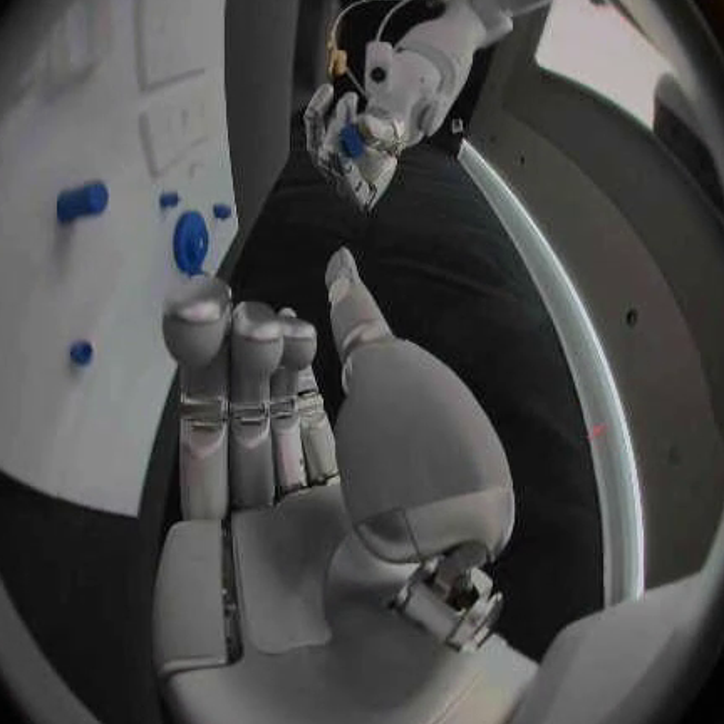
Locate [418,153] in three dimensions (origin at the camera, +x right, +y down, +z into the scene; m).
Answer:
(0.610, -1.714, 1.927)

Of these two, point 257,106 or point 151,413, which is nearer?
point 151,413

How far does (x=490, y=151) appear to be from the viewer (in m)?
1.641

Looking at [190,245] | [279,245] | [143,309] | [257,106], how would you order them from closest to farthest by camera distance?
[143,309] < [190,245] < [257,106] < [279,245]

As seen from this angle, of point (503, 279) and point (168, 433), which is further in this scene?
point (503, 279)

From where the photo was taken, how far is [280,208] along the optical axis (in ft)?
3.489

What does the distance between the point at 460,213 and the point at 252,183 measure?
1671mm

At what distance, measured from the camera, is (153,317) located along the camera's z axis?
16.5 cm

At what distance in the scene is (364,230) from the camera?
45.19 inches

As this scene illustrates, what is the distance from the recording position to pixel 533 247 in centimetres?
135.0

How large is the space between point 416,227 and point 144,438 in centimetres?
146.9

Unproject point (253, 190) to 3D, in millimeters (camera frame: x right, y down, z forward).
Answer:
(-223, -288, 387)

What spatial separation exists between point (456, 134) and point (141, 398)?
3.081 meters

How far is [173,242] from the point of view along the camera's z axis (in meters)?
0.175

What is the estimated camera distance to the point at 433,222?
138.1cm

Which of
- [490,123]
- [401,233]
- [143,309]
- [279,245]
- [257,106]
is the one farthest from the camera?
[490,123]

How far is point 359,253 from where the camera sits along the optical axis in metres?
1.056

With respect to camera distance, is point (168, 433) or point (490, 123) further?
point (490, 123)

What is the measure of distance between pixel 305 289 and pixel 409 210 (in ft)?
3.083

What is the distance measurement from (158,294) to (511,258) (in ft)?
6.412

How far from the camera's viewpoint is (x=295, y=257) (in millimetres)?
936

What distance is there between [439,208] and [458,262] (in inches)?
19.38

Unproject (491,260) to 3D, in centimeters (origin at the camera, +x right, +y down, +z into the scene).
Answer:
(90.7, -55.0, 137.2)
